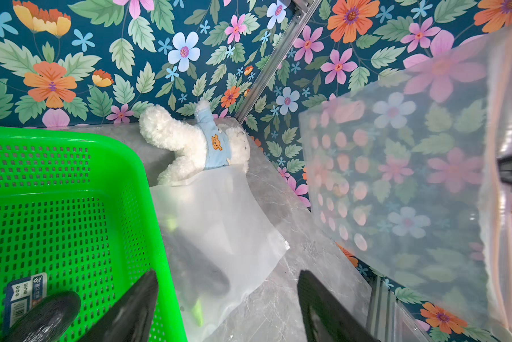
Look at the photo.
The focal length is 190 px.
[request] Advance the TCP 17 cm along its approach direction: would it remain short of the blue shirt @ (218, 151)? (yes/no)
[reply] Yes.
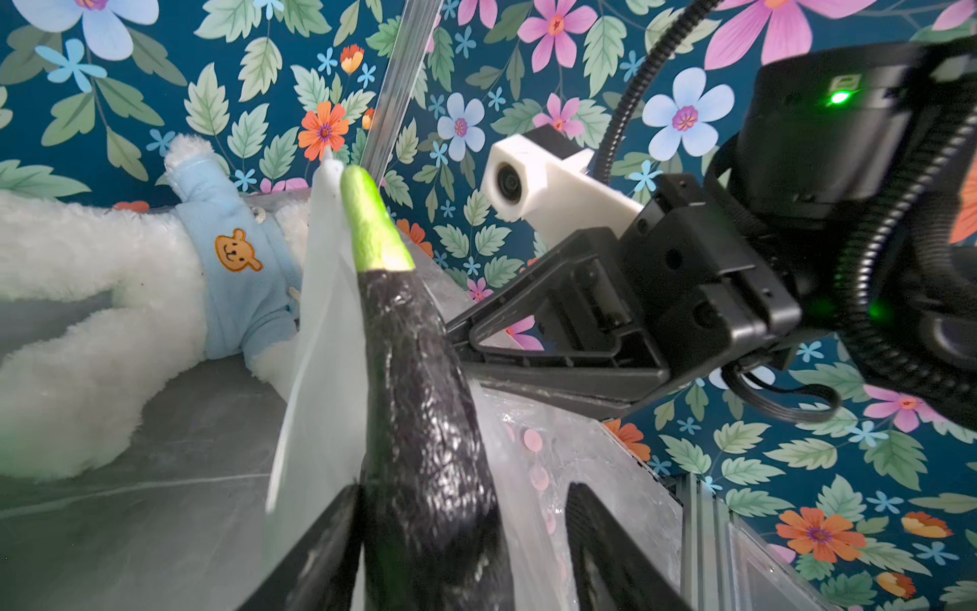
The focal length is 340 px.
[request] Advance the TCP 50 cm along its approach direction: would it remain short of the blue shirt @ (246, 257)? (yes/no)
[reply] No.
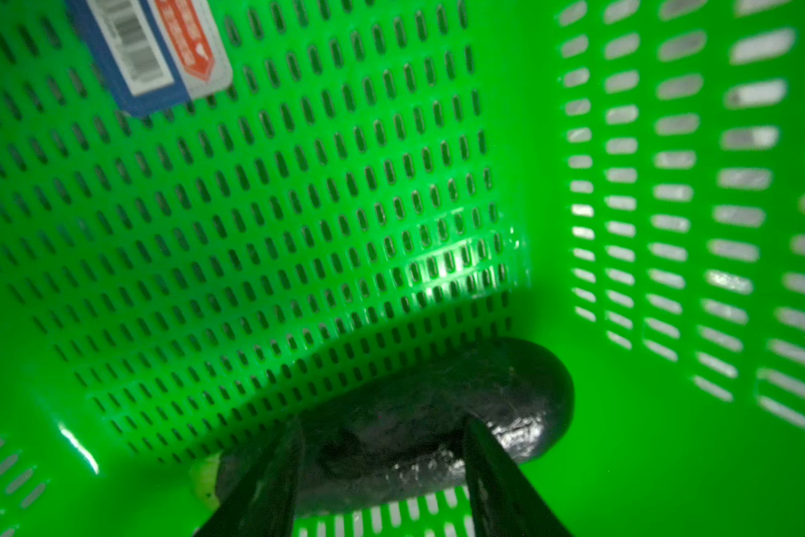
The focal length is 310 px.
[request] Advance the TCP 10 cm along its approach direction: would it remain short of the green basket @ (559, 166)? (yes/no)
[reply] No.
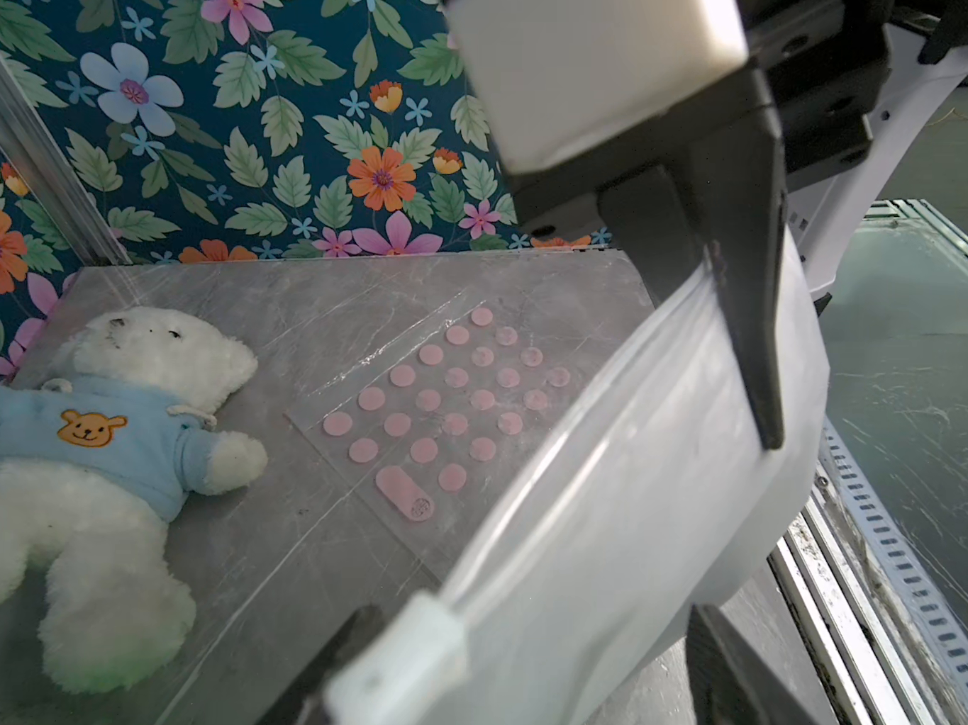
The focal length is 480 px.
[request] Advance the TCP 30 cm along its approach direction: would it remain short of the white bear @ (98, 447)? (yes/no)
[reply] No.
